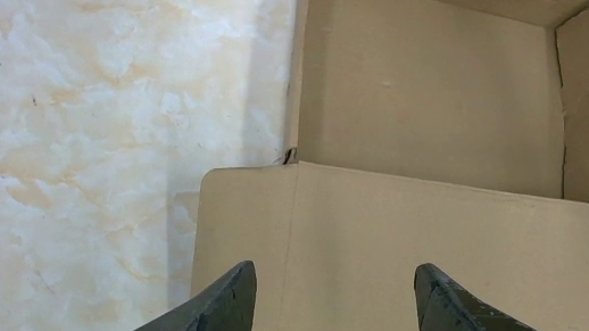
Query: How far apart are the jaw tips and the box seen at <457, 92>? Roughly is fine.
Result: 292 millimetres
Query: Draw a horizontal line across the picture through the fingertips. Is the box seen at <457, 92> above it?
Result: yes
